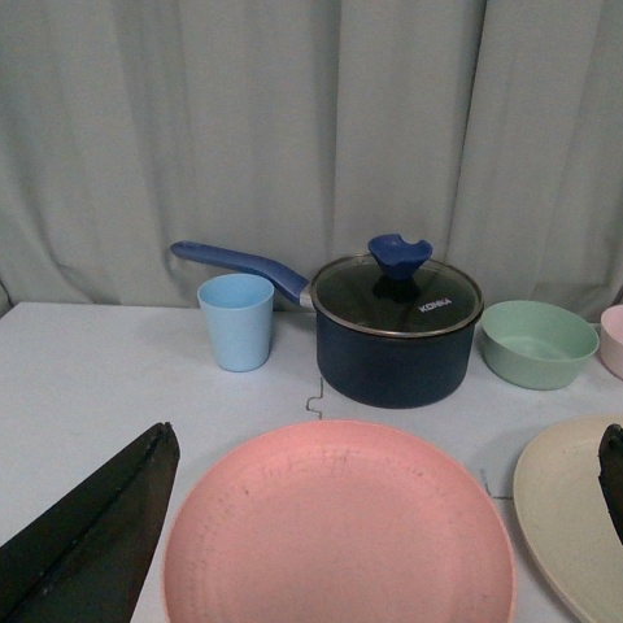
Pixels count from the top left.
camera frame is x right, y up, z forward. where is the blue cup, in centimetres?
(-8.2, -1.3, 52.1)
